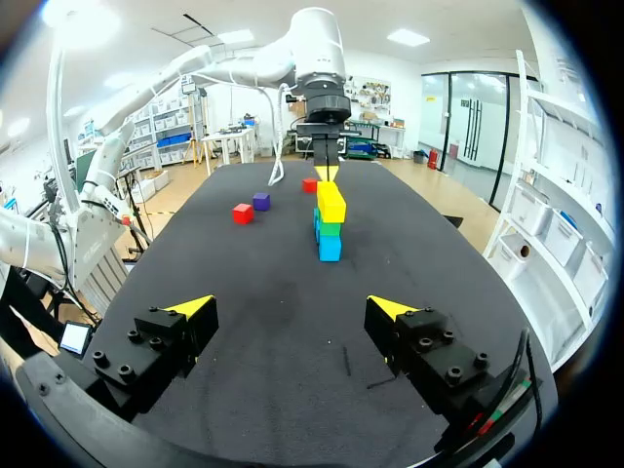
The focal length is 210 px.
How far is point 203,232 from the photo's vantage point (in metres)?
0.38

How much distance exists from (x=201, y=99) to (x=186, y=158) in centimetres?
137.9

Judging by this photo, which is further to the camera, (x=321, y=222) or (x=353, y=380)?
(x=321, y=222)

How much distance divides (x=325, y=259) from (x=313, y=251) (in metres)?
0.03

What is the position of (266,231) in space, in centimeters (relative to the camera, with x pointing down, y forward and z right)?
(0.9, 38.3, -6.0)

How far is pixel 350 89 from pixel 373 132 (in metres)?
1.11

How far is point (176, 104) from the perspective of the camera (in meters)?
3.27

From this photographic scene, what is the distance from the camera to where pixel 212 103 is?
3.62m

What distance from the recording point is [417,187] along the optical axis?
275.3cm

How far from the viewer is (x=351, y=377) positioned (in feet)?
0.53

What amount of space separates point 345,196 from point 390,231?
0.570ft

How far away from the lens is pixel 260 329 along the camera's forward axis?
213 mm

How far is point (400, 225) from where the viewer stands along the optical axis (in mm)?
399

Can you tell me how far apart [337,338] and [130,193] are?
5.394 ft

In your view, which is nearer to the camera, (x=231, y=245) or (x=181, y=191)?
(x=231, y=245)

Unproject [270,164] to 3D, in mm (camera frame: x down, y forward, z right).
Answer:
(-247, 783, -110)

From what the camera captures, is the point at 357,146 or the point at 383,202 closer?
the point at 383,202

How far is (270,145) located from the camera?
416.8 centimetres

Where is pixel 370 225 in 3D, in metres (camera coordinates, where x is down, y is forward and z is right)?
(-0.003, 0.400, 0.144)

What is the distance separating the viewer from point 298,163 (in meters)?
0.78

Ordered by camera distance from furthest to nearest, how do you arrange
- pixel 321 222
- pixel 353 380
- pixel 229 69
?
pixel 229 69 → pixel 321 222 → pixel 353 380

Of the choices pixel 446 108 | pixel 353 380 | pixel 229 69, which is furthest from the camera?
pixel 446 108

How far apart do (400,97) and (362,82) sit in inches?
39.88
